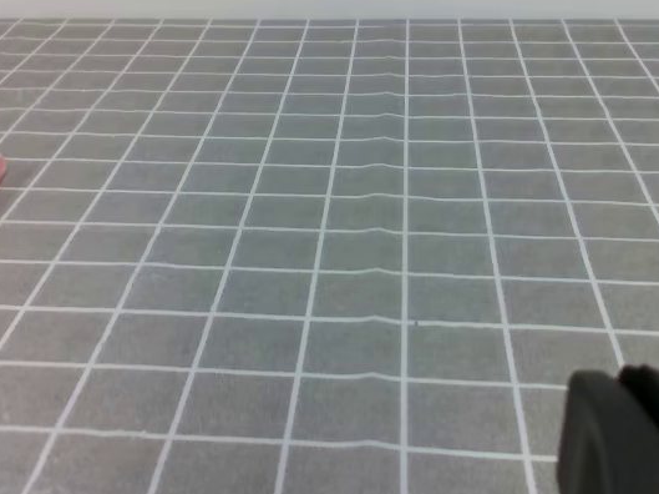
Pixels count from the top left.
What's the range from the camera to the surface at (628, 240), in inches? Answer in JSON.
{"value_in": 15.6}
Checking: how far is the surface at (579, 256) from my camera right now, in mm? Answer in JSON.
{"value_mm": 386}
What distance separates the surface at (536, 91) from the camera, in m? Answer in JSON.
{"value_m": 0.552}
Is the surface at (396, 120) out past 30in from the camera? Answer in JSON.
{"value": false}
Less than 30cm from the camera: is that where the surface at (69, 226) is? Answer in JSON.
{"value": false}
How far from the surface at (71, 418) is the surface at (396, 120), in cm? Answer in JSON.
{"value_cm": 30.7}
